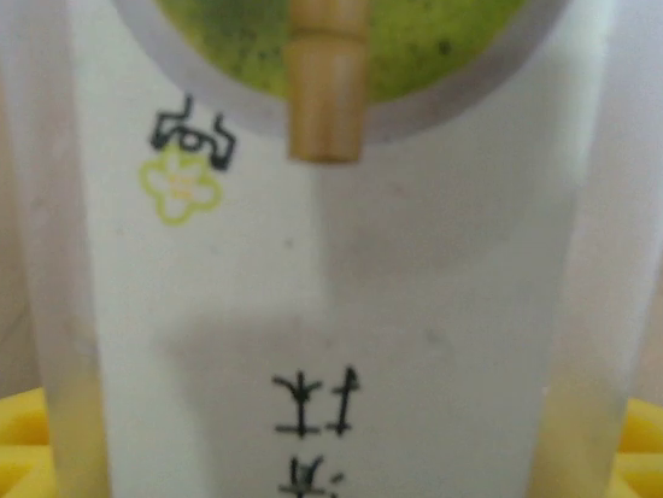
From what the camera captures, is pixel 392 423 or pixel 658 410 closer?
pixel 392 423

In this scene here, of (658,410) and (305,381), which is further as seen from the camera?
(658,410)

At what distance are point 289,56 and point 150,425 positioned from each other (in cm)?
4.0

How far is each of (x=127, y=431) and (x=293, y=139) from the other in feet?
0.12

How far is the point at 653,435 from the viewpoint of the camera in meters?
0.07

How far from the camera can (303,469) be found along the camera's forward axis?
2.02 inches

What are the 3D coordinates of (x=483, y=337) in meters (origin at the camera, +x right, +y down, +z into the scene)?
(0.015, 0.009, 0.048)

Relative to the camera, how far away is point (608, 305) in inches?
2.00

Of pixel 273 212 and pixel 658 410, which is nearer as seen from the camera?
pixel 273 212

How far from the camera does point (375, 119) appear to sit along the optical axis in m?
0.04

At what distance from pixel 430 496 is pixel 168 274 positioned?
0.121 ft

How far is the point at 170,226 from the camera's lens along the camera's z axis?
0.148 ft

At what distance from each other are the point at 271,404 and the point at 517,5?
4.5cm

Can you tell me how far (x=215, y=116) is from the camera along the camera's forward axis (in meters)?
0.04

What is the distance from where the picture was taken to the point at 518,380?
1.93 inches

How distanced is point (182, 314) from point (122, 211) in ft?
0.04

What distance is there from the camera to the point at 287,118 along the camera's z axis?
4.4 cm

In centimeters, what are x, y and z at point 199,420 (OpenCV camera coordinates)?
(-1.4, 1.8, 5.0)

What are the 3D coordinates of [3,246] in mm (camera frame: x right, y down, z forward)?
(-106, -1, 148)

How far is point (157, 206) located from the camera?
0.04 metres

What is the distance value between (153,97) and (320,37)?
16 millimetres
